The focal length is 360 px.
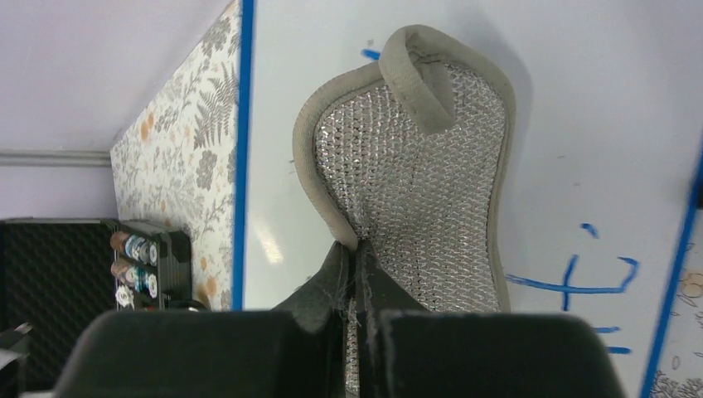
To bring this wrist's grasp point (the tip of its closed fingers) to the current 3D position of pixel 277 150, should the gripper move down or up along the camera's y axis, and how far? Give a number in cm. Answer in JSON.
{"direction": "up", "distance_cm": 4.1}

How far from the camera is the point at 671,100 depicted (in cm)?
18.5

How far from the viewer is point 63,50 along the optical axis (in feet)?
1.654

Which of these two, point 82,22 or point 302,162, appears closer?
point 302,162

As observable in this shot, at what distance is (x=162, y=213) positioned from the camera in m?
0.653

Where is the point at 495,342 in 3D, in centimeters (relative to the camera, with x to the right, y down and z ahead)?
(1.3, 1.3, 3.3)

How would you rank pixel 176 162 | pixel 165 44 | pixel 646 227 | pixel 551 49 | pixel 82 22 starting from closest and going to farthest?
pixel 646 227
pixel 551 49
pixel 82 22
pixel 165 44
pixel 176 162

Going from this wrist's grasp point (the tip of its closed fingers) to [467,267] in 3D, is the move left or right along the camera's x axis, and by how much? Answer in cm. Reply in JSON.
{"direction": "right", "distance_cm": 4.6}

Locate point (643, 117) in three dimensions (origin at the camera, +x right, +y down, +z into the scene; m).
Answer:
(0.157, -0.047, 0.193)

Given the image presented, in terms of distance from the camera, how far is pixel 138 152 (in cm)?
72.5

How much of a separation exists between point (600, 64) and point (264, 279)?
220 mm

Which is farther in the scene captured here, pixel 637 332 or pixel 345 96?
pixel 637 332

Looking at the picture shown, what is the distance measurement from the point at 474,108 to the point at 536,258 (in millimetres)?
154

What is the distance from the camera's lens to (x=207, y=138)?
522 mm

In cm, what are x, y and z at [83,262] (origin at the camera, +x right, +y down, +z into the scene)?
(-52.4, 11.4, 68.3)

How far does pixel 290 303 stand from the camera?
0.083 meters

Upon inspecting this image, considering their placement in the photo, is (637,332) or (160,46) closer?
(637,332)

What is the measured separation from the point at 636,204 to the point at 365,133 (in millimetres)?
176

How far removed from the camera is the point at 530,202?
0.234m

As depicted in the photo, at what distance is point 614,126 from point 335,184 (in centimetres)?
17.9

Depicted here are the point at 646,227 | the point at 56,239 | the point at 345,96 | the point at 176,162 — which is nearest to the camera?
the point at 345,96

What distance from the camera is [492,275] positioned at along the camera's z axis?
149 mm

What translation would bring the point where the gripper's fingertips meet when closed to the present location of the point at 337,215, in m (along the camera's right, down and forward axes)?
(-0.005, -0.014, -0.026)

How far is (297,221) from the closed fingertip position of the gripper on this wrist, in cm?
3.0

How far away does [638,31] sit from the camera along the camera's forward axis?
192 millimetres

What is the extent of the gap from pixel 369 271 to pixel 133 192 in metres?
0.802

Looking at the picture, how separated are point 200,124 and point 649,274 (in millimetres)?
544
